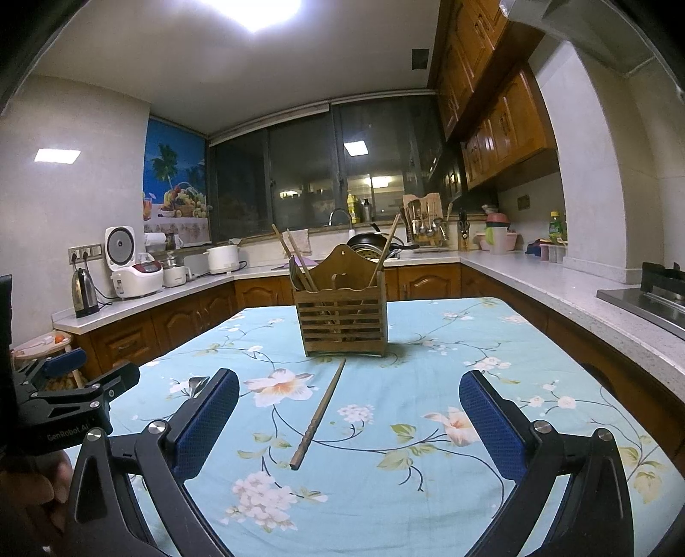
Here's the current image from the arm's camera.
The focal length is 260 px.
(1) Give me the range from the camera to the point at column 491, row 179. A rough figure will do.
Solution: It's about 137 centimetres away.
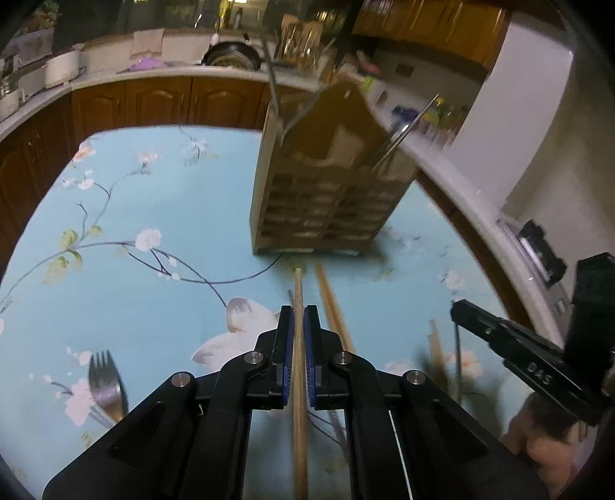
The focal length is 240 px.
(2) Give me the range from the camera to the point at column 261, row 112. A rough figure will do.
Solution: It's about 105 centimetres away.
